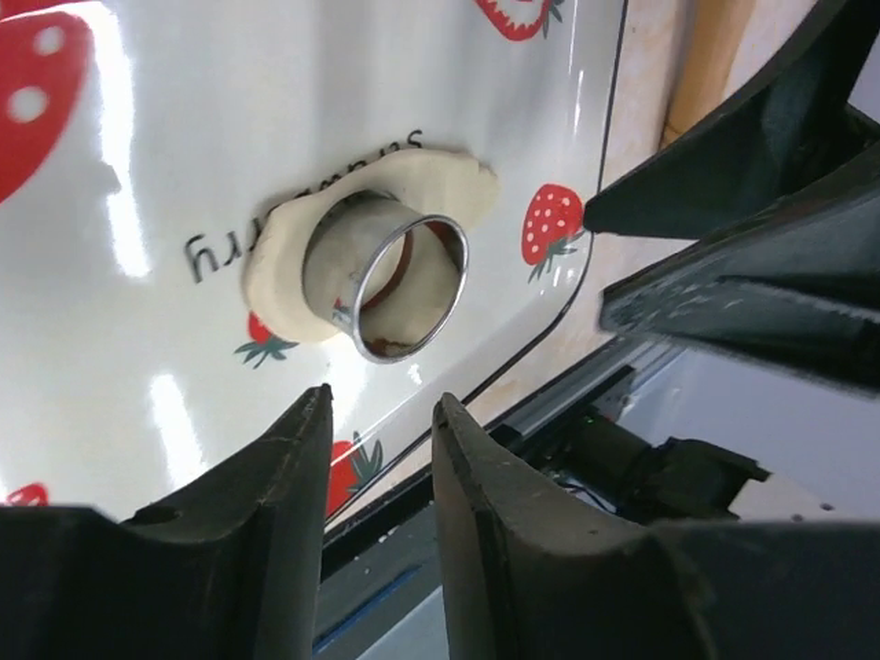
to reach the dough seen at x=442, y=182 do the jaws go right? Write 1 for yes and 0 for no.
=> 1
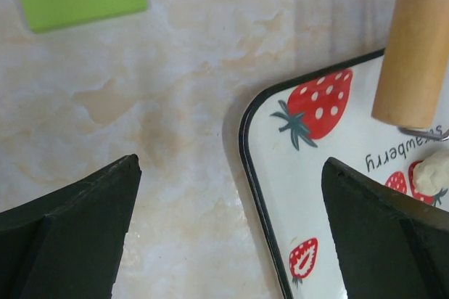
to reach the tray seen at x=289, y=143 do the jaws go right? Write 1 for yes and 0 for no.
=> 1
